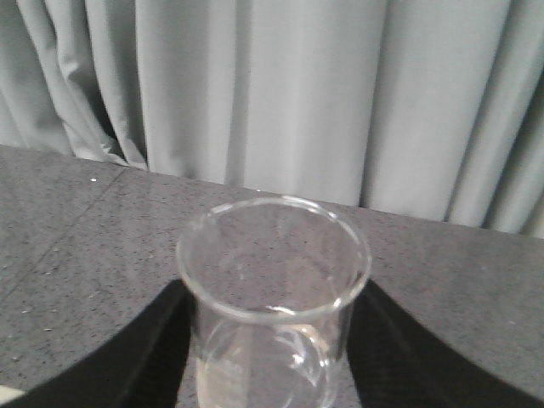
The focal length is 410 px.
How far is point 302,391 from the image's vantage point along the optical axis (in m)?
0.126

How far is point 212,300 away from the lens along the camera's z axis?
0.318 feet

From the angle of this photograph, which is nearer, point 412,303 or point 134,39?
point 412,303

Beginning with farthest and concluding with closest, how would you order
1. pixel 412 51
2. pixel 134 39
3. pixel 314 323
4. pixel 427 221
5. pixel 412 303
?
pixel 427 221 → pixel 134 39 → pixel 412 51 → pixel 412 303 → pixel 314 323

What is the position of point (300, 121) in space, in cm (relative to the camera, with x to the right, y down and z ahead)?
(3.0, -8.8, 49.9)

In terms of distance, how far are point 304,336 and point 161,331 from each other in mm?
48

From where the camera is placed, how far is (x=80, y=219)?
0.471 meters

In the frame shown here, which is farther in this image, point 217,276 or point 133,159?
point 133,159

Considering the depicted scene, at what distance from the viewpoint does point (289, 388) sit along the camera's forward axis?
12.5 centimetres

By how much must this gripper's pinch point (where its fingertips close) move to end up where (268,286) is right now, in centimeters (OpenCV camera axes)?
(-0.3, -0.1, 2.2)

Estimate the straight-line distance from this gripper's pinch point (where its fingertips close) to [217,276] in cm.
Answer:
2.2

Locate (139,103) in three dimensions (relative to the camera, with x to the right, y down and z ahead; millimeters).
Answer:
(-171, -115, 526)

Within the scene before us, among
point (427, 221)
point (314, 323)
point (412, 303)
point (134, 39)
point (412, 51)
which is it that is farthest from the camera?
point (427, 221)

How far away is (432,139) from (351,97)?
10.8 cm

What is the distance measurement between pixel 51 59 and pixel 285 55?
0.887 feet

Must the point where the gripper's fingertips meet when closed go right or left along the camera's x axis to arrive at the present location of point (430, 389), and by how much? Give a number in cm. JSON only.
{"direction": "right", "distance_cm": 2.4}

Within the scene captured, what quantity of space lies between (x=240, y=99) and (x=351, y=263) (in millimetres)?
436

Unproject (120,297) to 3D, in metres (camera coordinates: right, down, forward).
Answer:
(-0.143, 0.094, 0.386)

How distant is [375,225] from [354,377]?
1.392 ft

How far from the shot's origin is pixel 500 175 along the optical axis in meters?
0.516

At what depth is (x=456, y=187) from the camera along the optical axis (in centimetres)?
52.6

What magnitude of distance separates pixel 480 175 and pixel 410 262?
0.141 m

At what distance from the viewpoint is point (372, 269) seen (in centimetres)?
45.3

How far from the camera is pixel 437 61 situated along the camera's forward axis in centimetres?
44.3

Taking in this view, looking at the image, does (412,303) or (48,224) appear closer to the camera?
(412,303)

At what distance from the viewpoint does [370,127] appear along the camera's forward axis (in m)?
0.509

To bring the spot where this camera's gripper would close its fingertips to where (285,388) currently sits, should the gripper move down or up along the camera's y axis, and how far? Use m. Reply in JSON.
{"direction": "down", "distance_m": 0.025}
